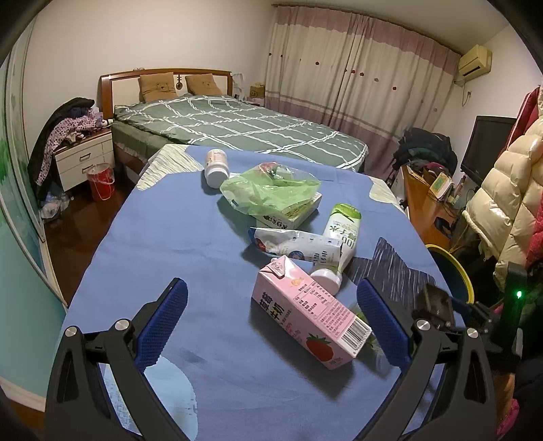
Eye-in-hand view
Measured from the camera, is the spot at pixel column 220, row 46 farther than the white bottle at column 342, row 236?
Yes

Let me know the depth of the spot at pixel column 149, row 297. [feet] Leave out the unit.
0.6

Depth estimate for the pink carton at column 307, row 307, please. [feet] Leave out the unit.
0.6

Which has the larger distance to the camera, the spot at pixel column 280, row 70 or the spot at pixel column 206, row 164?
spot at pixel column 280, row 70

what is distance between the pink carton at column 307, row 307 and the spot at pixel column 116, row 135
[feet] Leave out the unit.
6.6

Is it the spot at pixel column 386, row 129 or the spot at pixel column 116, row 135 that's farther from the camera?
spot at pixel column 386, row 129

